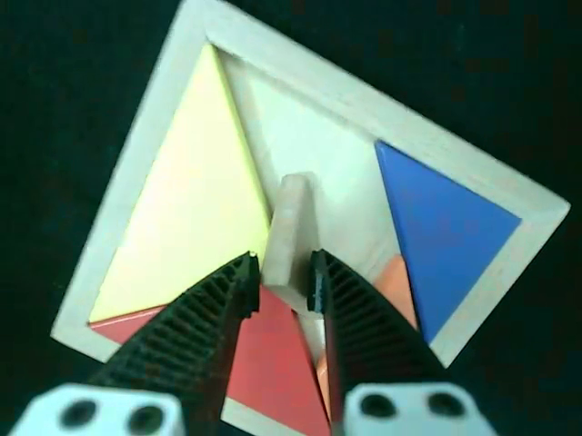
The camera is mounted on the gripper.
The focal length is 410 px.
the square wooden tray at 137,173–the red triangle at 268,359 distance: 76 millimetres.
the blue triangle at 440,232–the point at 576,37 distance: 66 millimetres.
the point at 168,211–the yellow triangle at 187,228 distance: 8 millimetres.
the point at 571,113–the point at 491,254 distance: 47 millimetres.
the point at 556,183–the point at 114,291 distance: 145 millimetres.
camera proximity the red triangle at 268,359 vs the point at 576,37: The point at 576,37.
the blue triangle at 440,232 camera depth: 130 millimetres.
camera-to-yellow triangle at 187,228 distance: 133 millimetres.
